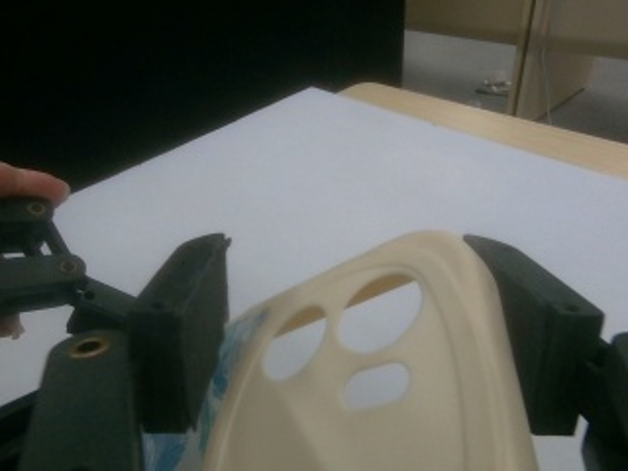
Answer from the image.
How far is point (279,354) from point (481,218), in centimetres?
about 18.1cm
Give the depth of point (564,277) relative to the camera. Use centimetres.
about 26.5cm
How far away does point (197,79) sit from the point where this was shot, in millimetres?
about 1059mm
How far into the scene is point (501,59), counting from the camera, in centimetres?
about 226.6cm
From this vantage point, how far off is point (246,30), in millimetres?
about 1137mm
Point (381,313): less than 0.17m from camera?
nope
